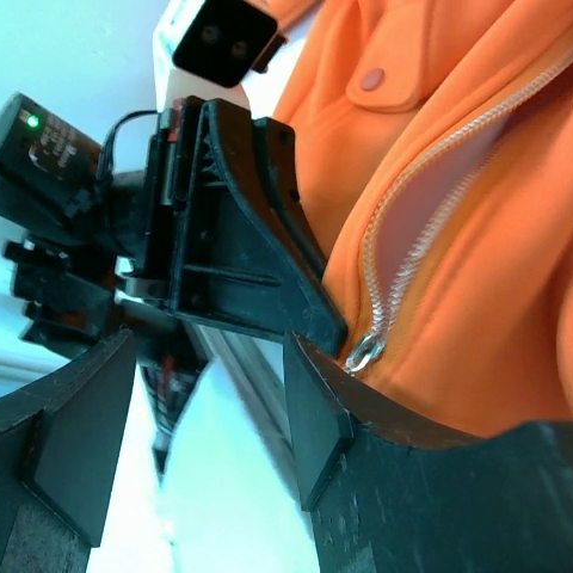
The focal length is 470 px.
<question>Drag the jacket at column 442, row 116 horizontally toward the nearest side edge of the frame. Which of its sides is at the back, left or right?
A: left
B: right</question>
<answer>A</answer>
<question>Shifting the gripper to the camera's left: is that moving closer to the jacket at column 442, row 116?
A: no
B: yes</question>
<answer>A</answer>
